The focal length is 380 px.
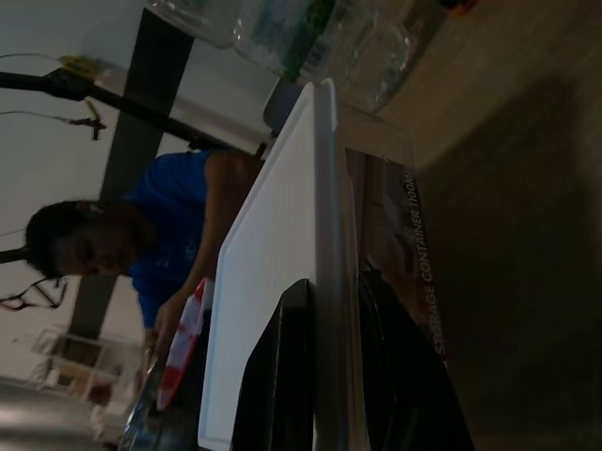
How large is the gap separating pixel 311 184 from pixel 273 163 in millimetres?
84

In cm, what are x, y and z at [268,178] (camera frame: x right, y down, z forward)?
(-1.8, -2.2, 21.1)

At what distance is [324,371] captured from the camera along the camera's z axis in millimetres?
87

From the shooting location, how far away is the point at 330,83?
0.479 feet

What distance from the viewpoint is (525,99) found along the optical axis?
0.516 ft

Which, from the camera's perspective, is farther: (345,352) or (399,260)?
(399,260)

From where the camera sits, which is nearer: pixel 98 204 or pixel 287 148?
pixel 287 148

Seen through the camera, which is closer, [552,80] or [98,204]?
[552,80]

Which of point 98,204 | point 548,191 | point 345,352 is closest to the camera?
point 345,352

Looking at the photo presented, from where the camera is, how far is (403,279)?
0.437 ft

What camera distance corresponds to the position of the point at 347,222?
0.117m

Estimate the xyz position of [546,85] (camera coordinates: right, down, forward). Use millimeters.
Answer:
(96, -52, 148)

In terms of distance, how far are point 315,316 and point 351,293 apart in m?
0.012

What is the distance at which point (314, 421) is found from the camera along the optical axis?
81 millimetres

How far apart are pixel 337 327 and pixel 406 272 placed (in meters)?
0.052

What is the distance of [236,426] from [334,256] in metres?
0.052

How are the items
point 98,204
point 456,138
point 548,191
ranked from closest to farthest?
1. point 548,191
2. point 456,138
3. point 98,204

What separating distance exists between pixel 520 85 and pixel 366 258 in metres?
0.105

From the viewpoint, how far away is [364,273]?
103 mm

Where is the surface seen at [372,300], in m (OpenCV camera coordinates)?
(0.017, 0.019, 0.090)

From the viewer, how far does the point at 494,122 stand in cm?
17.0

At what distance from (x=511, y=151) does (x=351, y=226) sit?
86 millimetres

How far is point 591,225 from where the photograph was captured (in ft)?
0.386
